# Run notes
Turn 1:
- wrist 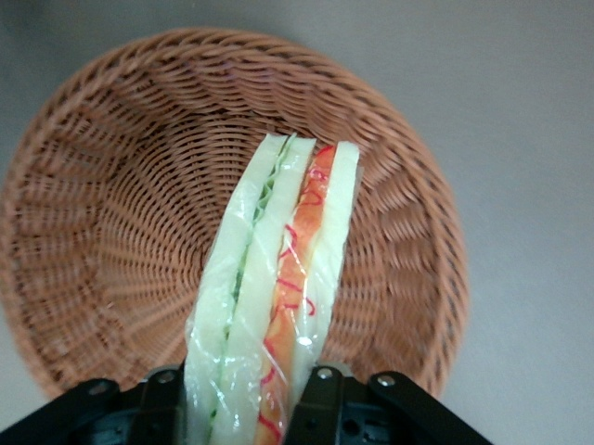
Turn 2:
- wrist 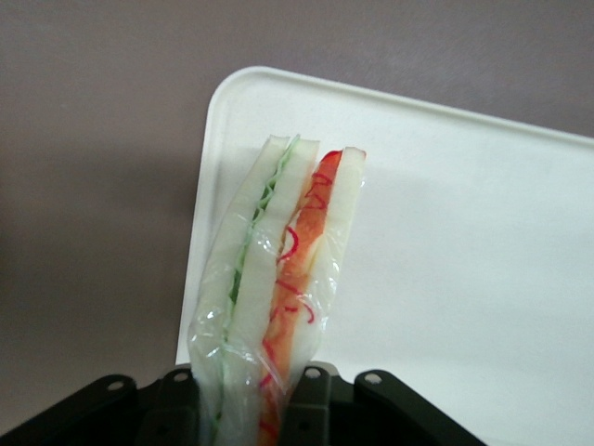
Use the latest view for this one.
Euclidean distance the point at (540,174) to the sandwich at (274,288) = 9.0 inches
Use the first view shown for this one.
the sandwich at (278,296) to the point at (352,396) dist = 1.5 inches
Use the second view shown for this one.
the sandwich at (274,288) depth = 5.0 inches
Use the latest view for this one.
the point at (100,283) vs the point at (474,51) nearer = The point at (474,51)
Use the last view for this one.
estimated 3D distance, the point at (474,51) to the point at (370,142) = 3.5 inches
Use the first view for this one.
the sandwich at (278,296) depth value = 4.8 inches
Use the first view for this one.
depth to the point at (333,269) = 5.2 inches
